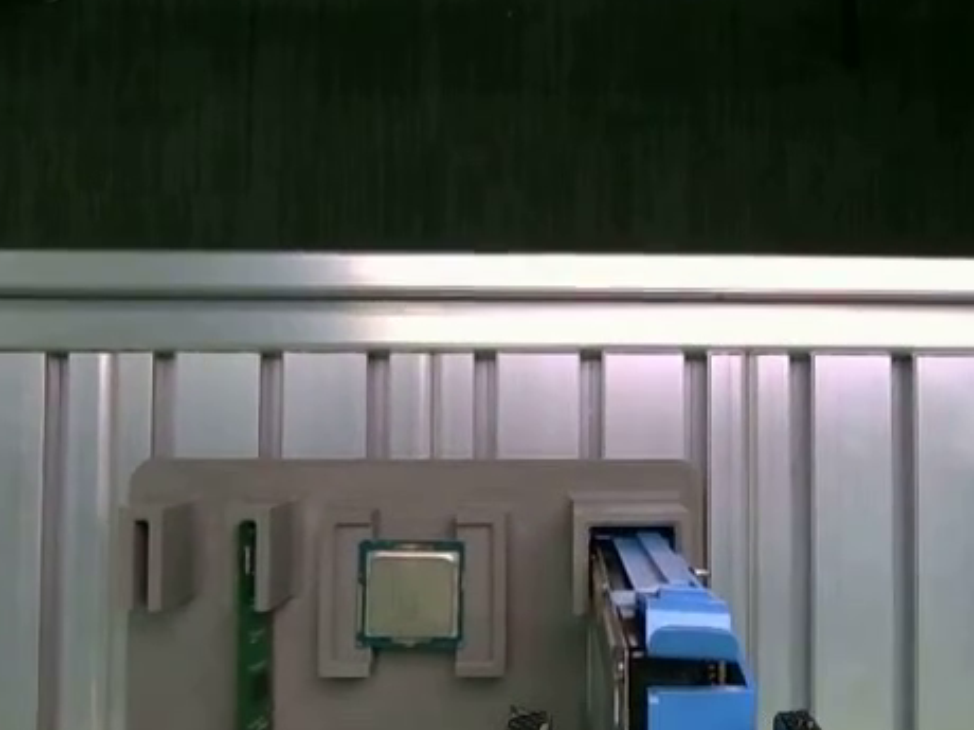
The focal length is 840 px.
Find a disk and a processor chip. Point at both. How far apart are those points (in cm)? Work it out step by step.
Disk: pixel (670, 680), depth ≈ 16.1 cm
Processor chip: pixel (411, 595), depth ≈ 28.7 cm
Gap across the image ≈ 8.1 cm
Depth gap = 28.7 - 16.1 = 12.6 cm
Straight-line distance = √(gap across the image² + depth gap²) = √(8.1² + 12.6²) = 15.0 cm
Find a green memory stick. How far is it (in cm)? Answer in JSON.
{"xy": [253, 680], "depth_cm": 27.9}
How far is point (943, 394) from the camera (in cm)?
31.9
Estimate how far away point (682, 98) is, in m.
1.148
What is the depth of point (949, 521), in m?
0.317
